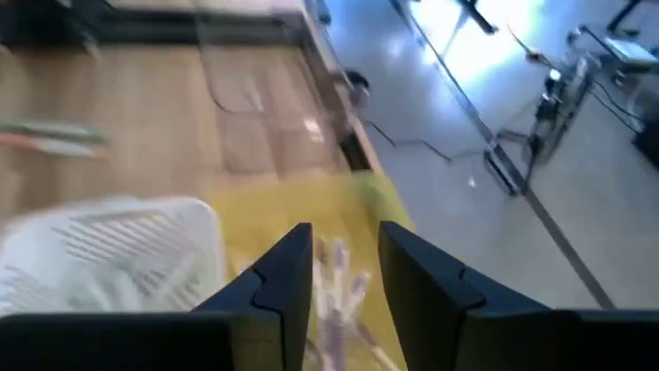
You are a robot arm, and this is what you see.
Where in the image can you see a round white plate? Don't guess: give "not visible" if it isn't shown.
not visible

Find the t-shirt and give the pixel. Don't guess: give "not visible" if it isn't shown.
not visible

